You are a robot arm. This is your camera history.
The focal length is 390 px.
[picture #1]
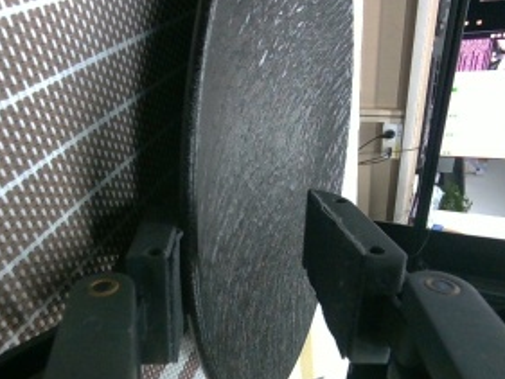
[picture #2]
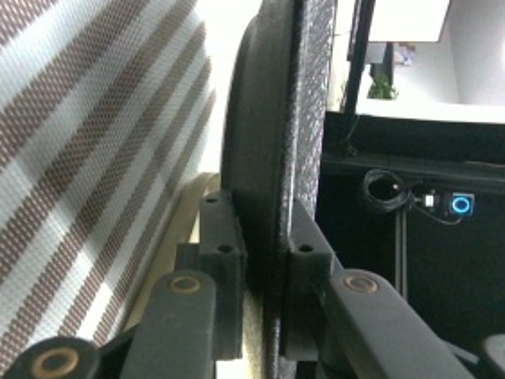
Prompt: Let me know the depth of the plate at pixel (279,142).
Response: 7.6 cm.

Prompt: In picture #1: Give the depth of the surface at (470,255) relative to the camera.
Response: 145.8 cm.

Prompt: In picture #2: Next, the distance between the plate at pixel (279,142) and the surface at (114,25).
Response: 9.6 cm.

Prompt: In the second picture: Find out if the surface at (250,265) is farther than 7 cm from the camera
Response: Yep.

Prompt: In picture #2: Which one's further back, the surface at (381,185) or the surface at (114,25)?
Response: The surface at (381,185).

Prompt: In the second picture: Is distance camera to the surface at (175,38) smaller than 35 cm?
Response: Yep.

